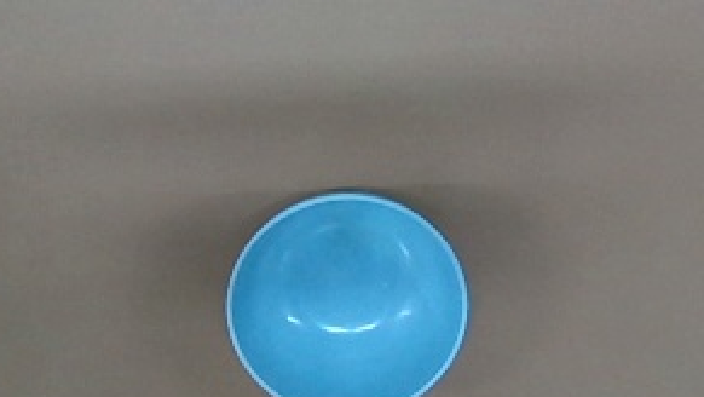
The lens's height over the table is 54.1 centimetres.
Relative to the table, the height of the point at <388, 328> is 1.9 centimetres.
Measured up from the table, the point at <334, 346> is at 1.8 centimetres.
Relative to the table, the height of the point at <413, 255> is 1.8 centimetres.
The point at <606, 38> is 0.0 centimetres above the table.
